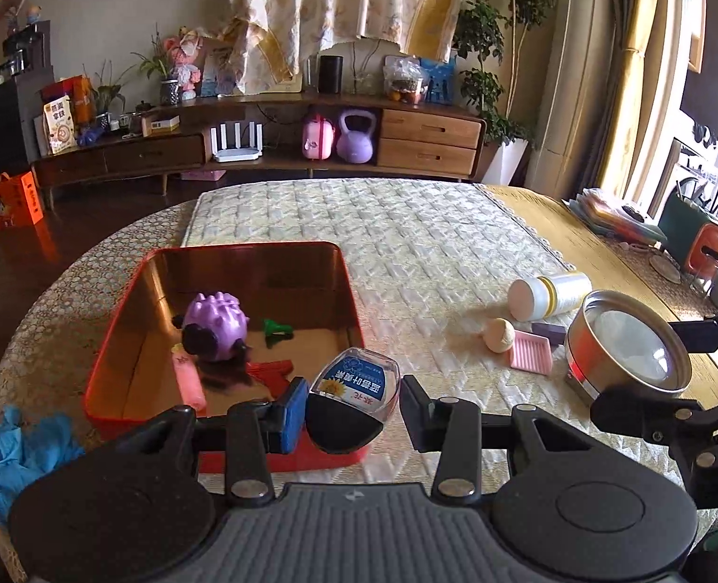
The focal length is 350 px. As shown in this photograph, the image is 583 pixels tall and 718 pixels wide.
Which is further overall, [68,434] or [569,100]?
[569,100]

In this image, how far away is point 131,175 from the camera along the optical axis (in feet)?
4.870

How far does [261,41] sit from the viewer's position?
53.53 inches

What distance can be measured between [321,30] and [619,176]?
1.648 metres

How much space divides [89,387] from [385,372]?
0.181 meters

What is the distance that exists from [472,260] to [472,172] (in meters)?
1.453

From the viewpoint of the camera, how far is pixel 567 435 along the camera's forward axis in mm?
71

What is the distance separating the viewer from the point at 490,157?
166.1 cm

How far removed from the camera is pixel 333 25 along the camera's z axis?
4.472 ft

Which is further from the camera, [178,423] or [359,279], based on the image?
[359,279]

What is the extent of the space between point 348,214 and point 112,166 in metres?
1.647

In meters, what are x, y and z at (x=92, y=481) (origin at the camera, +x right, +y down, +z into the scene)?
(-0.054, 0.038, 0.048)

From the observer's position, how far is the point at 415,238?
46.4 cm

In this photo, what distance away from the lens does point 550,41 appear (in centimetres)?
135.6

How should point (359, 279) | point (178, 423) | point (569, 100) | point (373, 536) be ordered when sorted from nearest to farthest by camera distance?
point (373, 536) → point (178, 423) → point (359, 279) → point (569, 100)

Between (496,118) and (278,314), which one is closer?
(278,314)

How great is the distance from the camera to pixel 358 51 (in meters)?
1.568

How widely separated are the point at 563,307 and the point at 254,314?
0.322m

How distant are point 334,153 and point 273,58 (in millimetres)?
602

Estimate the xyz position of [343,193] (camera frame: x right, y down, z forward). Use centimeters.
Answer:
(-2.4, -15.9, 55.7)

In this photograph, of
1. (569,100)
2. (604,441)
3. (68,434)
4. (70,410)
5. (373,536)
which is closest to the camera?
(373,536)

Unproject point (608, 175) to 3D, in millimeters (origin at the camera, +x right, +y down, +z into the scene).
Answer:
(1263, -595, 1392)

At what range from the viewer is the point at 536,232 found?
0.531m
